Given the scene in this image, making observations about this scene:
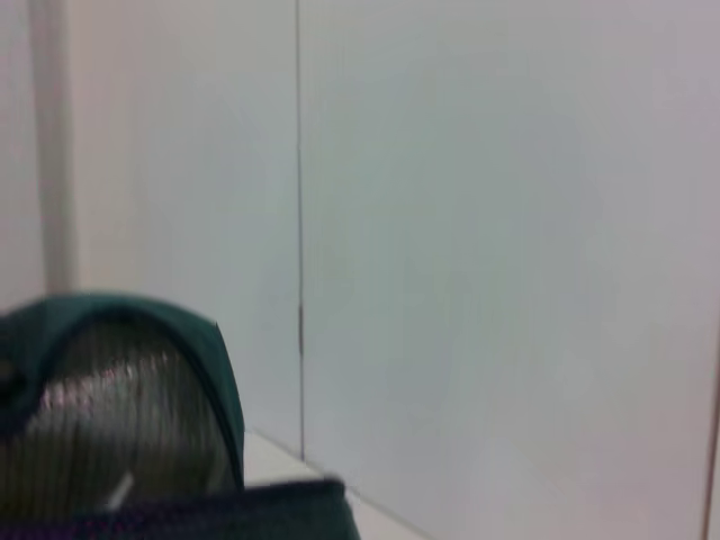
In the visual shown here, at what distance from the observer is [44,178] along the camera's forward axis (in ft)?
4.324

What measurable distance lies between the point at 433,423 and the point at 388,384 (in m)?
0.056

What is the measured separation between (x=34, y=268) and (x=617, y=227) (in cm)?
121.8

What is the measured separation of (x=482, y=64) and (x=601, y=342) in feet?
0.645

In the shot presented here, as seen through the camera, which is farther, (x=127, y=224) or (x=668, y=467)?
(x=127, y=224)

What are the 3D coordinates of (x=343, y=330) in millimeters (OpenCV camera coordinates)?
(-21, 52, 605)

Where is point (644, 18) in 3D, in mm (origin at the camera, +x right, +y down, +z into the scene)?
(148, -136, 368)

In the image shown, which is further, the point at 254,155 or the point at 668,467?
the point at 254,155

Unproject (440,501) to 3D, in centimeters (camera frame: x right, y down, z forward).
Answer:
(5.6, 17.6, 52.7)

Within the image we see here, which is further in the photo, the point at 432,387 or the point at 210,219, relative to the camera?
the point at 210,219

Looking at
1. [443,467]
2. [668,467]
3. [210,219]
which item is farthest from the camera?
[210,219]

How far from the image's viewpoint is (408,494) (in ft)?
1.824

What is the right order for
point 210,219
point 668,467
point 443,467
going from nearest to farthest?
point 668,467 → point 443,467 → point 210,219

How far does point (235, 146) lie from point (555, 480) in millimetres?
447

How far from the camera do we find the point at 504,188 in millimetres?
451

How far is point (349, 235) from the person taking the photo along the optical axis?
58.4 cm

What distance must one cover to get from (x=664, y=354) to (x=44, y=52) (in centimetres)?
125.7

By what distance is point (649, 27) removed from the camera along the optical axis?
0.365m

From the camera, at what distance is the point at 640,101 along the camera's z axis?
372 millimetres

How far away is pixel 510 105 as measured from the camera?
44.1 centimetres

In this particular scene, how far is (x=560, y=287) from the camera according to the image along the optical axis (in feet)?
1.391

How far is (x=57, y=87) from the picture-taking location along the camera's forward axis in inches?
48.45

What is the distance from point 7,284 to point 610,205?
3.976ft
